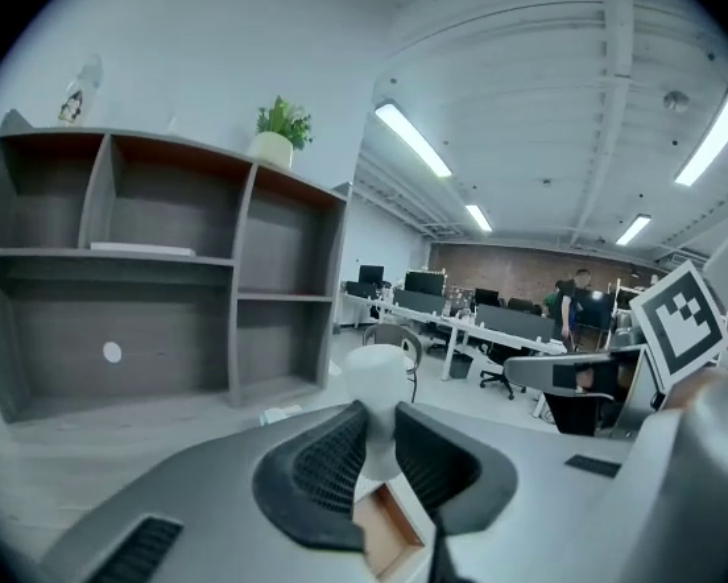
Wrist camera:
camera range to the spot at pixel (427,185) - 118.2in
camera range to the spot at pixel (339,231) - 20.8in
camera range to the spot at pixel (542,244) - 136.4in
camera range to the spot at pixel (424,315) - 93.0in
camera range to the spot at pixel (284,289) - 21.7in
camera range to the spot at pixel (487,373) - 88.1in
